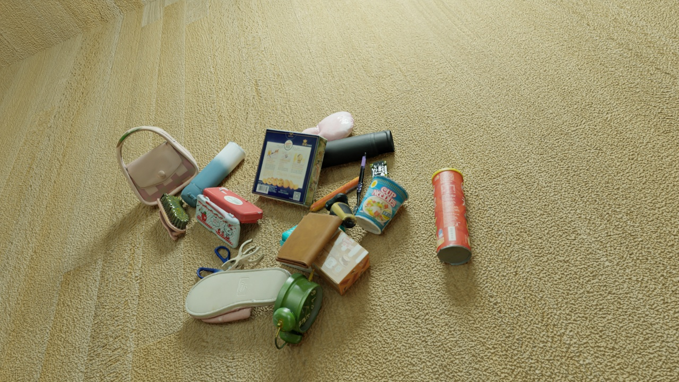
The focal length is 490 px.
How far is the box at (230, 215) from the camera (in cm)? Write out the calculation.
Edges: (206, 188), (253, 223)
Physical size parallel to the image plane ≈ 15.5 cm
Size in pixels = √((253 - 206)² + (223 - 188)²) = 59 px
Depth = focal length · physical size / size in pixels = 490 · 15.5 / 59 = 128.7 cm
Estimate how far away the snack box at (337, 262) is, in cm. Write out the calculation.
Edges: (358, 243), (325, 279)
Physical size parallel to the image plane ≈ 10.4 cm
Size in pixels = √((358 - 325)² + (279 - 243)²) = 49 px
Depth = focal length · physical size / size in pixels = 490 · 10.4 / 49 = 104.0 cm
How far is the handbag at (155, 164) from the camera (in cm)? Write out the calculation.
Edges: (131, 128), (176, 193)
Physical size parallel to the image plane ≈ 22.8 cm
Size in pixels = √((176 - 131)² + (193 - 128)²) = 79 px
Depth = focal length · physical size / size in pixels = 490 · 22.8 / 79 = 141.4 cm
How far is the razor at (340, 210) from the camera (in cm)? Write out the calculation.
Edges: (332, 197), (354, 226)
Physical size parallel to the image plane ≈ 8.2 cm
Size in pixels = √((354 - 332)² + (226 - 197)²) = 36 px
Depth = focal length · physical size / size in pixels = 490 · 8.2 / 36 = 111.6 cm
